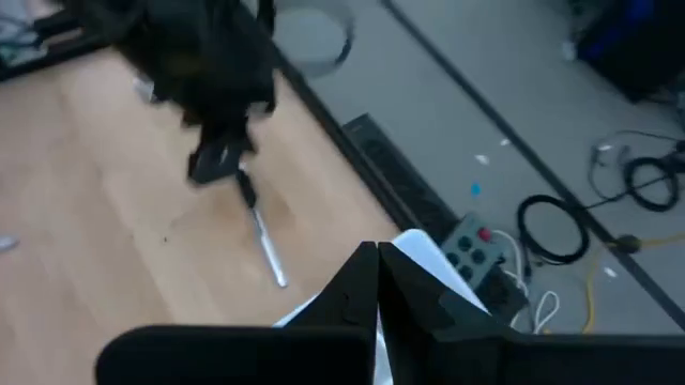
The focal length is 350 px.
Tell me the distance between the camera and the power strip seen at 471,247.
=> 75 centimeters.
Who is nearer to the camera, the point at 63,202 or the point at 472,78?
=> The point at 63,202.
Looking at this photo, what's the depth of the point at 419,150?
=> 159 centimeters.
Estimate the real-world distance between the power strip seen at 471,247 and the point at 472,78.
=> 135 centimeters.
What's the depth of the point at 520,220 in this frame?
=> 145 centimeters.
How far does the point at 606,40 lie from the point of view of this shot?
=> 187 centimeters.
